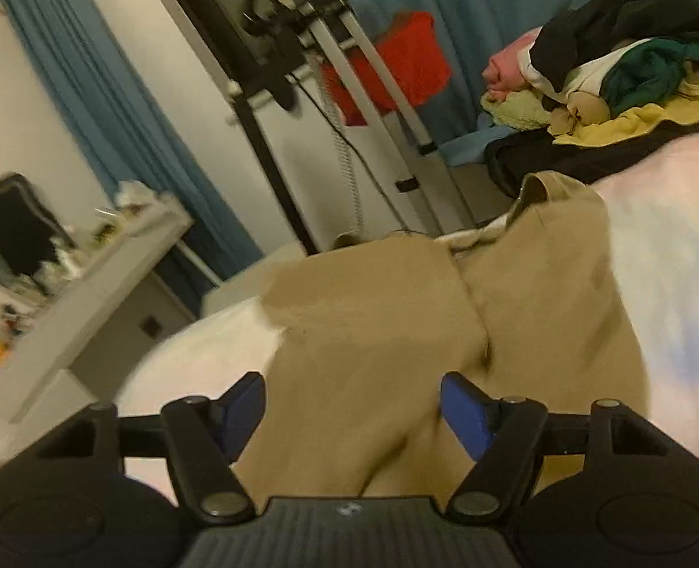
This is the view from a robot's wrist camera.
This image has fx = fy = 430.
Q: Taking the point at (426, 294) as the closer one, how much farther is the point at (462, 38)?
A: Roughly 2.5 feet.
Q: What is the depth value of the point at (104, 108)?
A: Somewhere near 4.7 feet.
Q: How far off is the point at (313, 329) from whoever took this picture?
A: It's about 1.0 feet away.
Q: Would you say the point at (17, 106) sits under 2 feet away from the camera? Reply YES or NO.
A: NO.
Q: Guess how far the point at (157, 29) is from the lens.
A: It's roughly 4.3 feet from the lens.
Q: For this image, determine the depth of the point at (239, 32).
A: 4.6 feet or so.
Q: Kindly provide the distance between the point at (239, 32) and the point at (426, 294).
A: About 5.0 feet, straight-line.
